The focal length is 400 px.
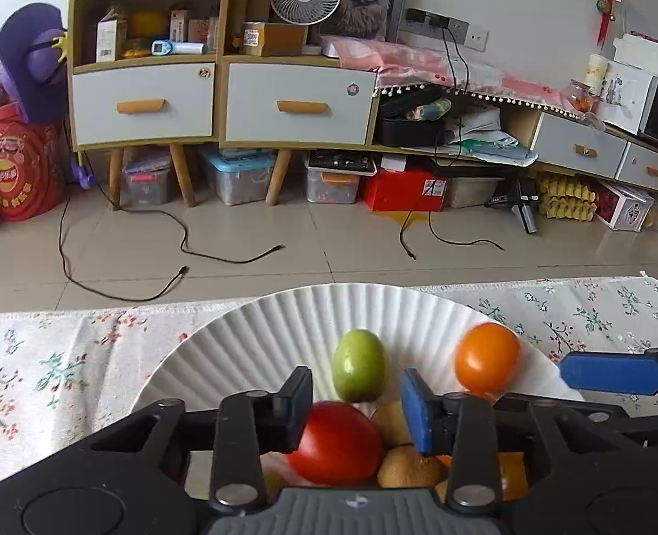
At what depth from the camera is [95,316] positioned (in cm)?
23.6

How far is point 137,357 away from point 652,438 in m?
0.25

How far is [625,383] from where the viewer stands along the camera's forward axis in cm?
13.8

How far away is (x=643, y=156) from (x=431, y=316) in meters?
1.62

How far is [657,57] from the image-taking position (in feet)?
3.17

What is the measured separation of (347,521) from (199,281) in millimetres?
815

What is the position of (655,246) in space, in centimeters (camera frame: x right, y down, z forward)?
(141.0, -10.8, 132.2)

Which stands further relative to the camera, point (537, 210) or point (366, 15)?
point (537, 210)

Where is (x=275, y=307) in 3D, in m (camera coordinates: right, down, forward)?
(-0.028, 0.020, 0.207)

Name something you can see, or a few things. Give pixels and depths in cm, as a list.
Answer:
- floral cloth (34, 374): 19.0 cm
- orange tomato (486, 358): 17.6 cm
- red tomato (339, 442): 14.9 cm
- green fruit (358, 365): 17.8 cm
- white fluted paper plate (272, 331): 20.0 cm

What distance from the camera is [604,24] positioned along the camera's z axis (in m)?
1.11

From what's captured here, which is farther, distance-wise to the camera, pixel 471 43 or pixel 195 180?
pixel 471 43

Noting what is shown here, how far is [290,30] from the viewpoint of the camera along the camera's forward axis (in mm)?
866

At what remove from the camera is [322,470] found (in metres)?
0.14

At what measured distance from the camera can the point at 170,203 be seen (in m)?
1.06

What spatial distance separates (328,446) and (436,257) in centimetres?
89.3

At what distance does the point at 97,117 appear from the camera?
0.82 meters

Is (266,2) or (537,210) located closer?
(266,2)
